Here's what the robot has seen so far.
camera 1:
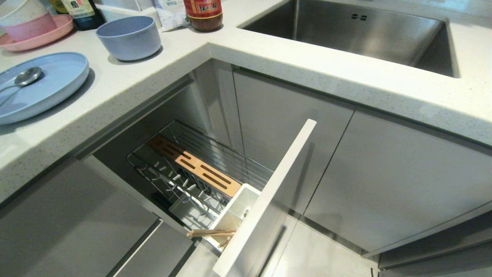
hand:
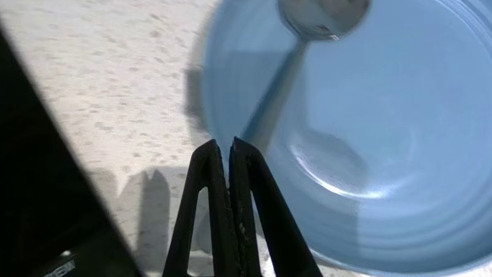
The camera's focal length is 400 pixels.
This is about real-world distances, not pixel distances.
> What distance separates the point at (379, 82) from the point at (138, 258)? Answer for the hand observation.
~6.6 in
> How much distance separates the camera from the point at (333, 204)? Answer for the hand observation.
Roughly 8.7 in from the viewpoint.
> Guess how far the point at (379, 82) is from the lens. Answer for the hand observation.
The point at (379, 82) sits about 9.6 in away.
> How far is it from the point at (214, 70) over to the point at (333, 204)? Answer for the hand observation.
Close to 3.8 in.
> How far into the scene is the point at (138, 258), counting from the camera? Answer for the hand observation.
8.0 in from the camera.
